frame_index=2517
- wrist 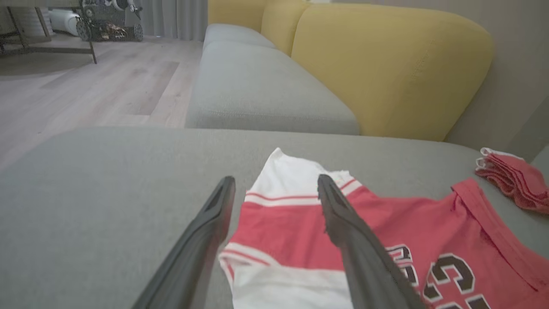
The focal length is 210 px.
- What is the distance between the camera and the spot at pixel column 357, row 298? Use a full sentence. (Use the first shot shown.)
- The spot at pixel column 357, row 298 lies at roughly 6.5 centimetres from the camera.
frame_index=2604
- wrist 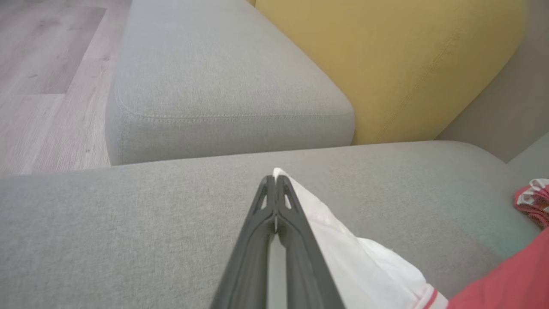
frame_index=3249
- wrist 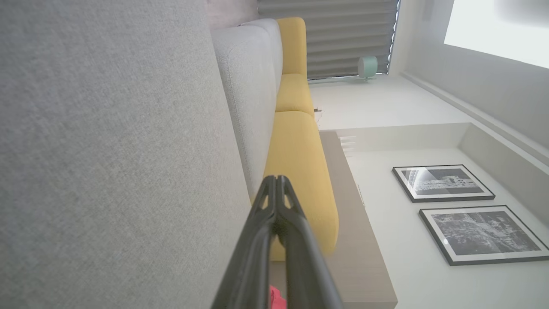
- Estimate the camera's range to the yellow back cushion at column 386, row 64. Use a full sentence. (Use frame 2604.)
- The range from the camera to the yellow back cushion at column 386, row 64 is 51.0 centimetres.
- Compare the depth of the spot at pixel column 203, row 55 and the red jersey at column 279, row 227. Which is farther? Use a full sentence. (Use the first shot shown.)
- Of the spot at pixel column 203, row 55 and the red jersey at column 279, row 227, the more remote from the camera is the spot at pixel column 203, row 55.
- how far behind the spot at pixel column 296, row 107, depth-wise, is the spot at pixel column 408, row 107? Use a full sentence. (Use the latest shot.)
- From the viewpoint, the spot at pixel column 408, row 107 is farther than the spot at pixel column 296, row 107 by approximately 59.2 centimetres.
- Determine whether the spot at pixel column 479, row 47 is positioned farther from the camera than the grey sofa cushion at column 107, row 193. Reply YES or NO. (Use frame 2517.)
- YES
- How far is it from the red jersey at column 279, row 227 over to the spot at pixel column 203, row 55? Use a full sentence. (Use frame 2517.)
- Going straight from the red jersey at column 279, row 227 to the spot at pixel column 203, row 55 covers 117.6 centimetres.
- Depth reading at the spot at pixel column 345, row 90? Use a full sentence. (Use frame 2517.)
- The depth of the spot at pixel column 345, row 90 is 86.5 centimetres.
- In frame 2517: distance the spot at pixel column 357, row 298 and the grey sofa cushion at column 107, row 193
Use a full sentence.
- distance from the spot at pixel column 357, row 298 to the grey sofa cushion at column 107, row 193 is roughly 29.7 centimetres
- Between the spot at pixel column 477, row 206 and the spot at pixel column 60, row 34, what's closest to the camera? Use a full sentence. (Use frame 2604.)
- Of the spot at pixel column 477, row 206 and the spot at pixel column 60, row 34, the one in front from the camera's view is the spot at pixel column 477, row 206.
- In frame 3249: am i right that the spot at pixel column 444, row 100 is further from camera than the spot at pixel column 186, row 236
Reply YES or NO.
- YES
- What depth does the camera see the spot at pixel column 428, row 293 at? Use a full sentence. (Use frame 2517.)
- Measured from the camera, the spot at pixel column 428, row 293 is 21.2 centimetres away.
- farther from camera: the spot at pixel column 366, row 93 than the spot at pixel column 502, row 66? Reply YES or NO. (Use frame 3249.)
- YES
